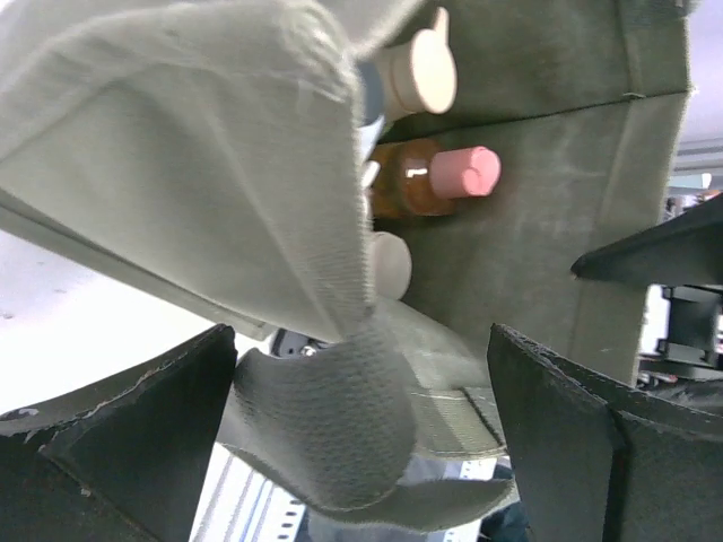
[request] teleop here, will the pink cap seen at [465, 172] fit between the pads at 0.59 inches open?
(A) No (B) Yes
[reply] A
[request] What's the overall length of the pink cap seen at [465, 172]?
(A) 1.2 inches (B) 0.8 inches (C) 1.7 inches (D) 0.5 inches
[reply] C
[request] i need the depth for the beige cap seen at [418, 70]
(A) 5.1 inches (B) 10.0 inches (C) 2.7 inches
[reply] B
